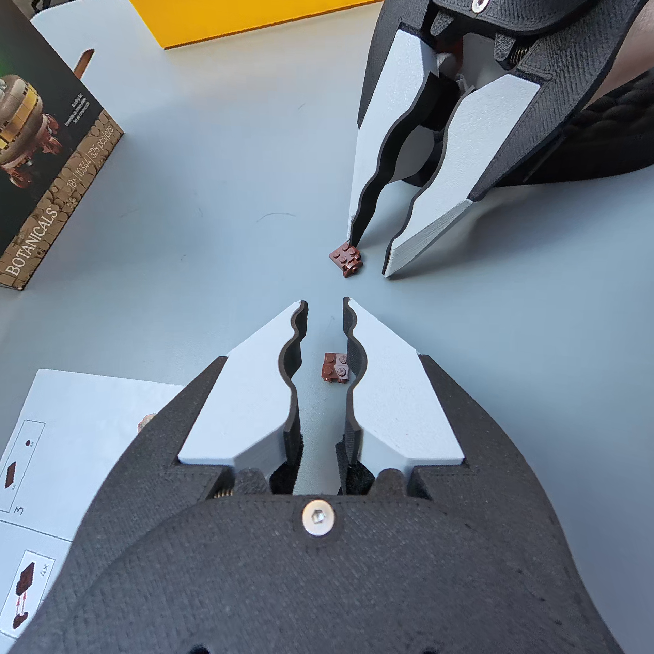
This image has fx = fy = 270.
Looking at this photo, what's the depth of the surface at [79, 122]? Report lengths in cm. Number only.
25.1

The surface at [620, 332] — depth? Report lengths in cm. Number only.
14.6

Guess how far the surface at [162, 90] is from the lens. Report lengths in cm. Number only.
30.5

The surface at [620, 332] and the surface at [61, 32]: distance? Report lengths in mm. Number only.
747

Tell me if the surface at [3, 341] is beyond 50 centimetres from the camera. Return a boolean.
false

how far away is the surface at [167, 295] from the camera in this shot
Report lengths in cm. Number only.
21.0

